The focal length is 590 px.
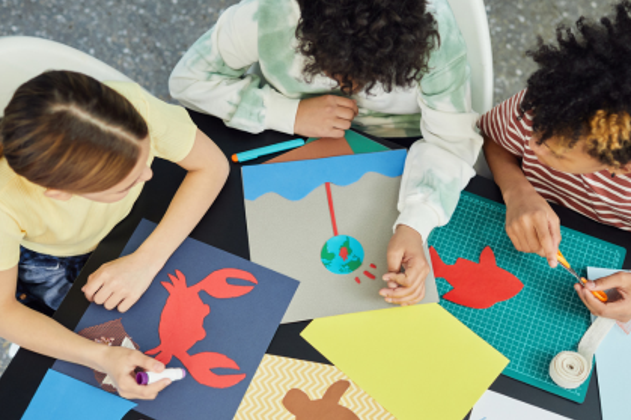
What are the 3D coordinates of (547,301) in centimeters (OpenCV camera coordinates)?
(36, 14, 88)

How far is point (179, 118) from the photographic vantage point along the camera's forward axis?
949 mm

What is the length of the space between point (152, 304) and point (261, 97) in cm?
38

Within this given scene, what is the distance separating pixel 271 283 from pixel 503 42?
135 centimetres

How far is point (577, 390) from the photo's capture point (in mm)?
812

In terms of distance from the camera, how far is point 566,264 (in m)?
0.88

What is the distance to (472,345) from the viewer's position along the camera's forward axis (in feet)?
2.76

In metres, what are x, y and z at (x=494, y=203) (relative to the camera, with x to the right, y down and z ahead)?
(0.30, -0.01, 0.97)

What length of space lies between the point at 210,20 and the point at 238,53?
0.95 meters

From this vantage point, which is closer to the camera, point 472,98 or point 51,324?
point 51,324

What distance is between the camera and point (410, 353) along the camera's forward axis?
84 centimetres

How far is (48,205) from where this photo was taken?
0.91 metres

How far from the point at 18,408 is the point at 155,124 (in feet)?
1.43

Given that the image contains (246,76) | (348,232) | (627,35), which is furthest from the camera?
(246,76)

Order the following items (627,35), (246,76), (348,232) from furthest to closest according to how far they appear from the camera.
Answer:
(246,76)
(348,232)
(627,35)

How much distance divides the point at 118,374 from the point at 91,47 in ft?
4.40

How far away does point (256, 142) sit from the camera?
1.01 m

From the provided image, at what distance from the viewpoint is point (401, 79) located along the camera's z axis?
84cm

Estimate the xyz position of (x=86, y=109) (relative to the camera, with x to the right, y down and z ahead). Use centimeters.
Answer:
(-29, -13, 78)

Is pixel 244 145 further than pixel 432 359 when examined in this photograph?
Yes

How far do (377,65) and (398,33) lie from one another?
0.05 metres

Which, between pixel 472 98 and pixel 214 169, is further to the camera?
pixel 472 98

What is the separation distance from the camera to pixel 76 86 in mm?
780
